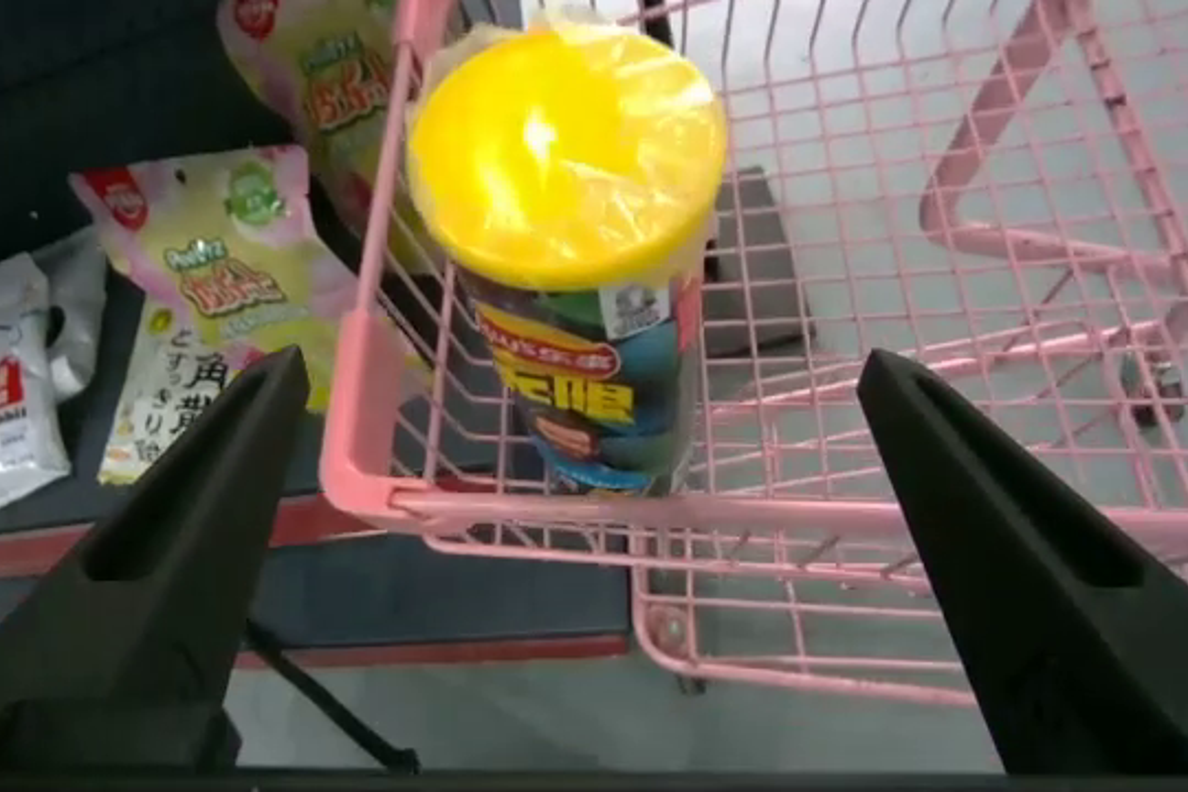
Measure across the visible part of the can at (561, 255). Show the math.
Physical span: about 5.9 cm
Edge pixels: (441, 244), (699, 269)
Span in the image = sqrt((699 - 441)^2 + (269 - 244)^2) = 259 px
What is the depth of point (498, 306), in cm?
16.8
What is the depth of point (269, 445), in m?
0.106
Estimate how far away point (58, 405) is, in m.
0.634
